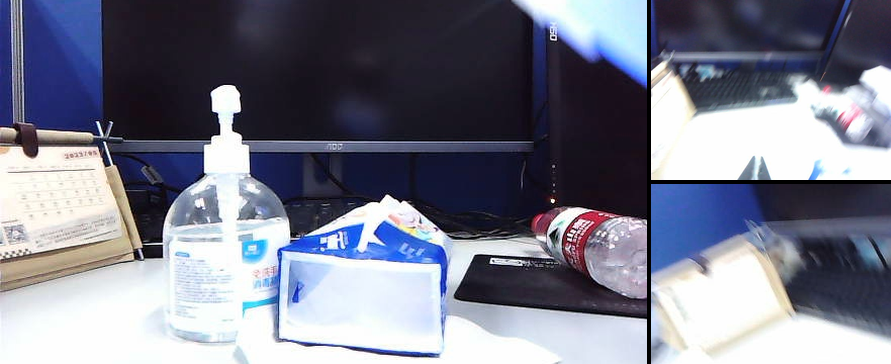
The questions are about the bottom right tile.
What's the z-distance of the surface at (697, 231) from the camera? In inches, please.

32.6 inches

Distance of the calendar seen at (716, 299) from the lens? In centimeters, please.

62.3 centimeters

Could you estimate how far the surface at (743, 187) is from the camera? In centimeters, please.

87.8 centimeters

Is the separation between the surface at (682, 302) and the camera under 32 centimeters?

no

